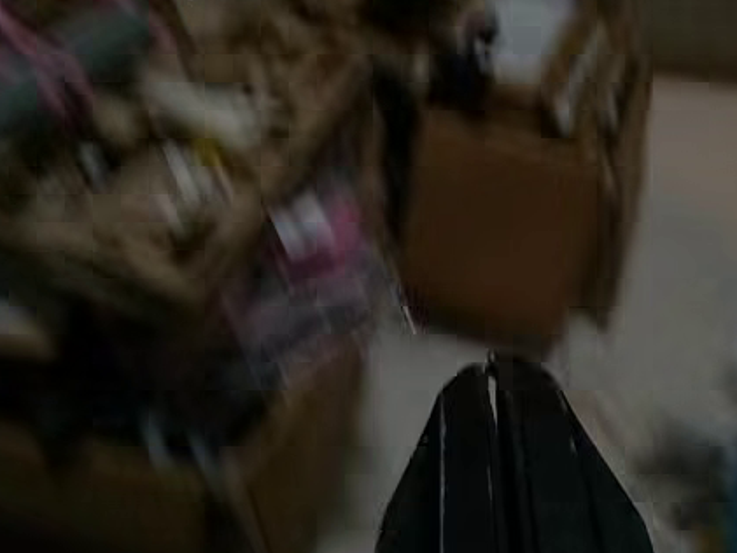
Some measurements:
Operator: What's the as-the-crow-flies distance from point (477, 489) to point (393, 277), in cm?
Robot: roughly 49.7 cm
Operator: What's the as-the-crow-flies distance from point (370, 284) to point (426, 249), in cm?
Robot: roughly 32.4 cm
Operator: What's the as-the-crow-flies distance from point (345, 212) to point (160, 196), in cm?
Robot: roughly 14.2 cm
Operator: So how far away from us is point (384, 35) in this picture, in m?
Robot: roughly 0.876 m
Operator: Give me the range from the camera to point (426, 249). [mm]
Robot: roughly 876 mm
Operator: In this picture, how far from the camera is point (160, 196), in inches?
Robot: roughly 20.7 in
